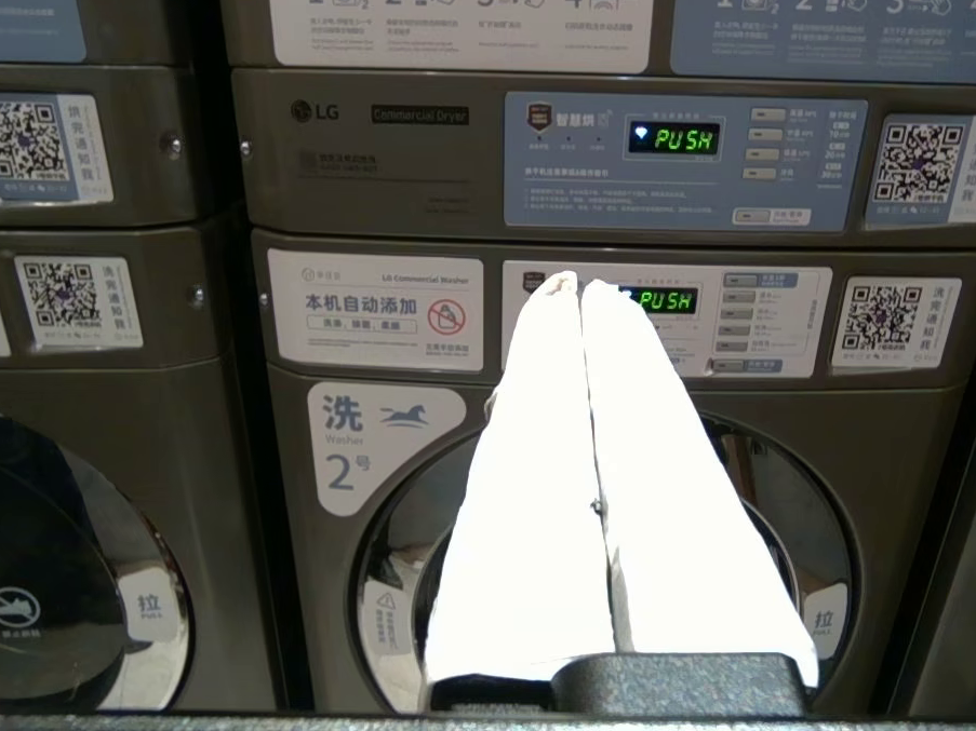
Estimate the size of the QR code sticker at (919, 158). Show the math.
Actual size ≈ 6.3 cm
Edges: (917, 203), (922, 124)
Size in pixels = sqrt((922 - 917)^2 + (203 - 124)^2) = 79 px
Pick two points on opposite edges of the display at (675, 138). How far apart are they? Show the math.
Actual size ≈ 7.1 cm
Edges: (629, 137), (719, 139)
Size in pixels = sqrt((719 - 629)^2 + (139 - 137)^2) = 90 px
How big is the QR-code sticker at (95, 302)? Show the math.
Actual size ≈ 9.5 cm
Edges: (26, 302), (134, 302)
Size in pixels = 134 - 26 = 108 px
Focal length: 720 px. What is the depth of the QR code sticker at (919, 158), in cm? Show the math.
Distance = focal length * actual size / size in pixels = 720 * 6.3 / 79 = 57.4 cm
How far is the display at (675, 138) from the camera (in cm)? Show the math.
Distance = focal length * actual size / size in pixels = 720 * 7.1 / 90 = 56.8 cm
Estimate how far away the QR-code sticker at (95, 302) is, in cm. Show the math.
Distance = focal length * actual size / size in pixels = 720 * 9.5 / 108 = 63.3 cm
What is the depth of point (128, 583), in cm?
77.1
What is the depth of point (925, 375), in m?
0.654
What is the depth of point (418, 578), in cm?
74.9
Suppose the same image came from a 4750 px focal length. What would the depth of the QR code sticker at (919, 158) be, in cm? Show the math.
Distance = focal length * actual size / size in pixels = 4750 * 6.3 / 79 = 378.8 cm
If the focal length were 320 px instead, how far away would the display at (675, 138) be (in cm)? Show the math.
Distance = focal length * actual size / size in pixels = 320 * 7.1 / 90 = 25.2 cm
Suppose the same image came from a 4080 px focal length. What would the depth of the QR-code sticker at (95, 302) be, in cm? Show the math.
Distance = focal length * actual size / size in pixels = 4080 * 9.5 / 108 = 358.9 cm
